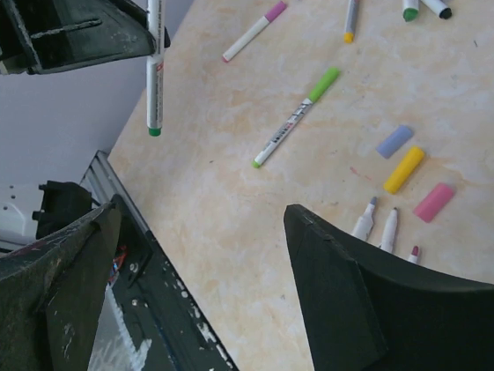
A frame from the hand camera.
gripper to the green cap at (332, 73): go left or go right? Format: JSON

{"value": "right"}

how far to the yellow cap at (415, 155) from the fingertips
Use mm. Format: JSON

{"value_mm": 208}

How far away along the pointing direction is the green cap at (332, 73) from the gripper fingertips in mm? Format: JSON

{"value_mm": 230}

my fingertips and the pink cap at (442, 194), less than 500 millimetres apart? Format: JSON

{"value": true}

